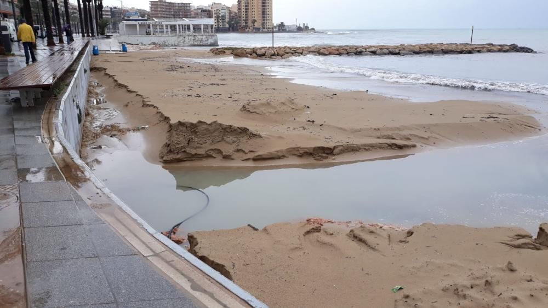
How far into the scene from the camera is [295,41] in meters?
79.7

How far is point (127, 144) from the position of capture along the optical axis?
8.46 m

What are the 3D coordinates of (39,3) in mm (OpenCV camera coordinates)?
(-36695, -23550, 61500)

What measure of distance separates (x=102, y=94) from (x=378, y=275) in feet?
41.2

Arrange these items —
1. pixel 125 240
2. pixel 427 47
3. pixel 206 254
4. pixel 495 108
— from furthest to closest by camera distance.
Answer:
pixel 427 47, pixel 495 108, pixel 206 254, pixel 125 240

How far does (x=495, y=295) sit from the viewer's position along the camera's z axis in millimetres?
3186

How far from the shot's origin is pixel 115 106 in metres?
11.8

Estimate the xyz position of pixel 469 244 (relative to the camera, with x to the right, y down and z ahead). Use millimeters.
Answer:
(2106, 978, 4230)

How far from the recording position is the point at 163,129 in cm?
875

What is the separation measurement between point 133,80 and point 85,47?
8508mm

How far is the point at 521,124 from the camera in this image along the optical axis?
991 centimetres

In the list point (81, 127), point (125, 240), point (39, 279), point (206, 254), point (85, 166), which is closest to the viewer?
point (39, 279)

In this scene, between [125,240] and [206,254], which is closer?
[125,240]

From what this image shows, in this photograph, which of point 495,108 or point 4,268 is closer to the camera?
point 4,268

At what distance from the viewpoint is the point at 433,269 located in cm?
371

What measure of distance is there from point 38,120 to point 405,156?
6.74 m

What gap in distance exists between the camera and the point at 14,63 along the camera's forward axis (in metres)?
13.7

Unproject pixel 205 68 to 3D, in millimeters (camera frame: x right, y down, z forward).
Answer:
(-3866, -4837, 22125)

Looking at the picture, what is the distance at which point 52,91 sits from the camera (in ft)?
28.7

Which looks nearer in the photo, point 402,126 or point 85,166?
point 85,166

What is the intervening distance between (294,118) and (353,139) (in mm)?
1881

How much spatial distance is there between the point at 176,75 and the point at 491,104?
12320 millimetres

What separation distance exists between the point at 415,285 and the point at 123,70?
17629mm
